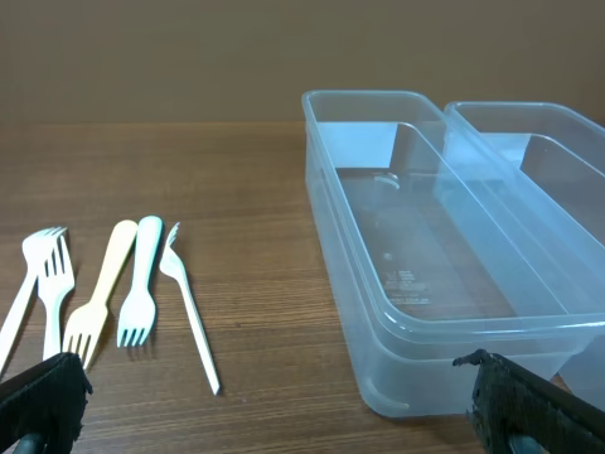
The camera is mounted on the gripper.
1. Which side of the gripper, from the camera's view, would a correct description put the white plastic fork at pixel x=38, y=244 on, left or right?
Left
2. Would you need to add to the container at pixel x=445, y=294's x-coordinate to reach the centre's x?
No
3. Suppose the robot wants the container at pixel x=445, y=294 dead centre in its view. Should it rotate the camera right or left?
Right
